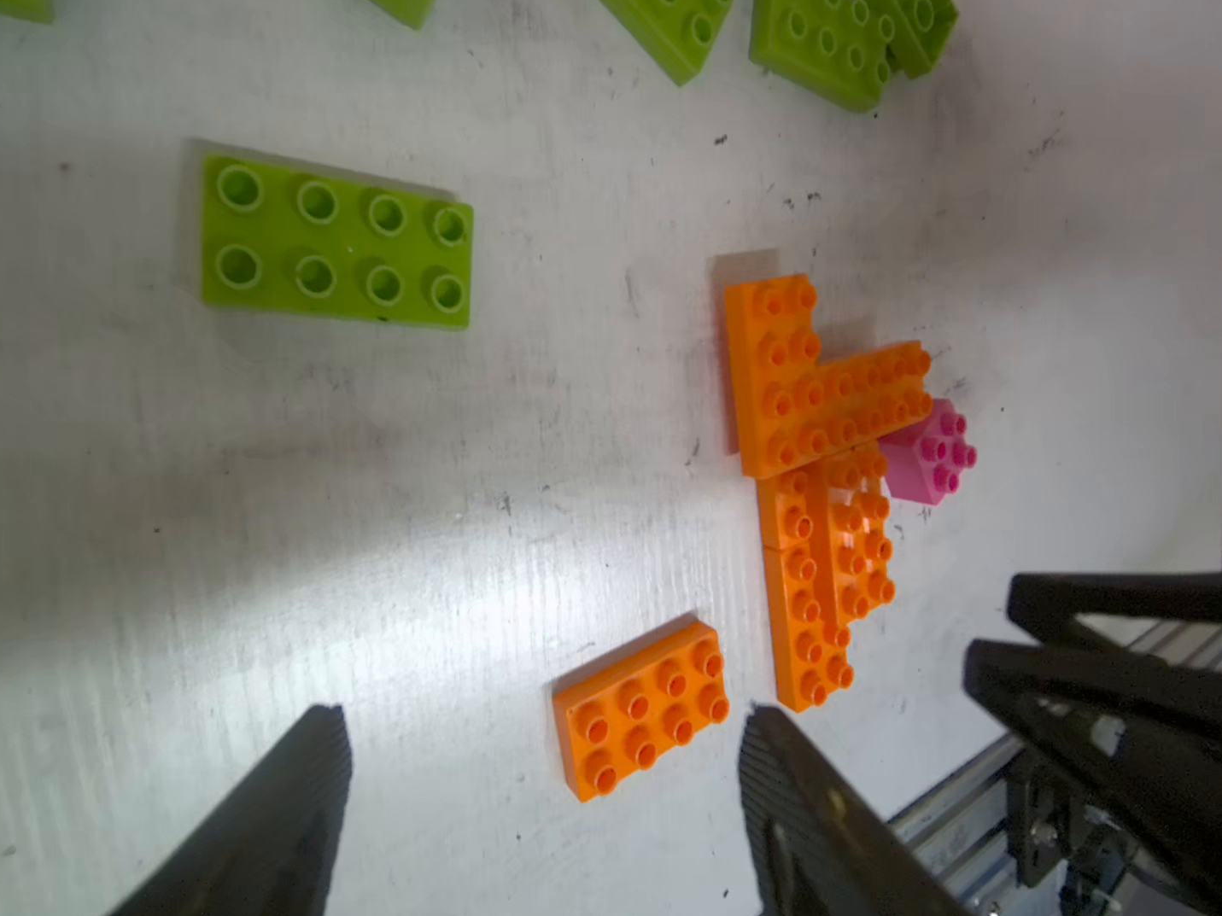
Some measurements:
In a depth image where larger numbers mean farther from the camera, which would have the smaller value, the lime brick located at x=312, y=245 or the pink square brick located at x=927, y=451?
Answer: The lime brick
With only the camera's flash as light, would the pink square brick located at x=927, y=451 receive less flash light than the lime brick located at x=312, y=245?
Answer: Yes
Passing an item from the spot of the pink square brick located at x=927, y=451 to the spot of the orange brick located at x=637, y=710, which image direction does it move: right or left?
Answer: Left
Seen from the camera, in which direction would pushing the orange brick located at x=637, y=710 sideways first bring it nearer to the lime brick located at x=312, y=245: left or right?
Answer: Left
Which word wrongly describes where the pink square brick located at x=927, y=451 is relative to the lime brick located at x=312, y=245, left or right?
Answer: Left
